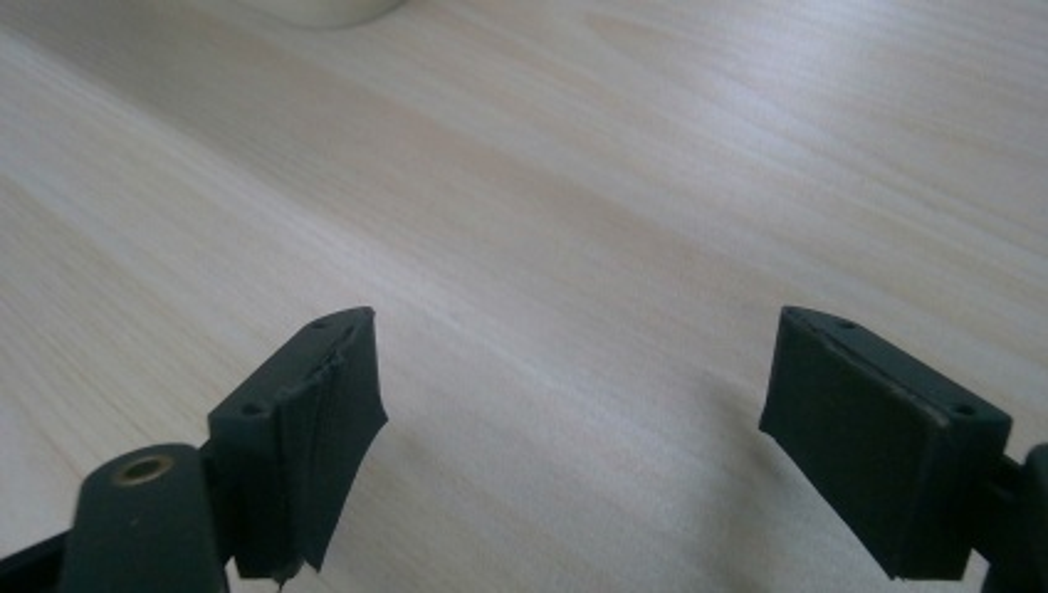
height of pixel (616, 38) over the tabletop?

0.0 centimeters.

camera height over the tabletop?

11.0 centimeters.

